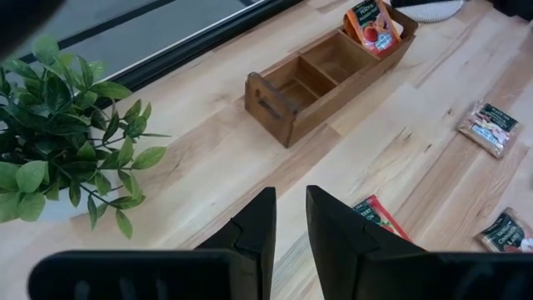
Pick the one farther from the gripper's fingertips: the red strawberry packet at column 369, row 208 or the wooden box at column 306, row 87?
(a) the wooden box
(b) the red strawberry packet
a
robot gripper, reach the orange peach tea packet at column 369, row 27: which vertical image direction?
(a) up
(b) down
a
which way do i move the gripper sideways to line up with the orange peach tea packet at column 369, row 27?
(a) right
(b) left
a
